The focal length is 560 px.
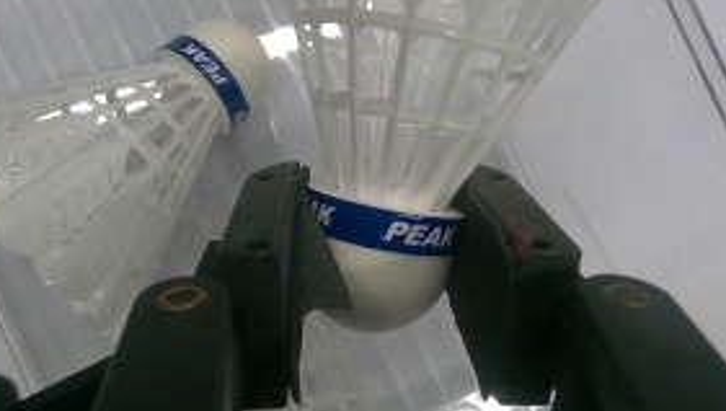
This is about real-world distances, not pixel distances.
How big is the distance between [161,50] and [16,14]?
0.192ft

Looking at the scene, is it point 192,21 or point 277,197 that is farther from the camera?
point 192,21

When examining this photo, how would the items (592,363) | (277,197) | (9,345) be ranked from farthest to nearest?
(9,345), (277,197), (592,363)

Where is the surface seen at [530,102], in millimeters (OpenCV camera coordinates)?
(52, -32, 179)

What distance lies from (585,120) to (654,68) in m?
0.030

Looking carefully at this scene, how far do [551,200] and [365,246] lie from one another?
100mm

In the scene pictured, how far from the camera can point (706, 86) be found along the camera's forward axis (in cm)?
18.9

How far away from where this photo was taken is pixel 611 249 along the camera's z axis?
0.178m

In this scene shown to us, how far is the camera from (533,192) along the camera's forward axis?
17.6 cm

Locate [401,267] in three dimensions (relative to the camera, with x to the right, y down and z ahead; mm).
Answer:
(7, 11, 96)

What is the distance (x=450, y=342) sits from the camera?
6.55 inches

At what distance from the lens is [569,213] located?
177 millimetres

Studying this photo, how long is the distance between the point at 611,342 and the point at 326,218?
0.050 meters

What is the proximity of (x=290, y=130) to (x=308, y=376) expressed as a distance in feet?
0.240

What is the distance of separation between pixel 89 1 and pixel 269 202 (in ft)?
0.349

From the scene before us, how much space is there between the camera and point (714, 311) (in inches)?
7.11

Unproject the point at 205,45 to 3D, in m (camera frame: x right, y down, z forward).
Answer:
(-0.037, -0.037, 0.133)

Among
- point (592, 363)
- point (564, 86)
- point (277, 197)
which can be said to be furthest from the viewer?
point (564, 86)

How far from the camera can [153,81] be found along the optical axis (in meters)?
0.125

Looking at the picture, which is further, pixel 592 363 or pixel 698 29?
pixel 698 29

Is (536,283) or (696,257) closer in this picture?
(536,283)

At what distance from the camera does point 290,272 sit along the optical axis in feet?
0.291

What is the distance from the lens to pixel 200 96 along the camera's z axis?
13.2cm
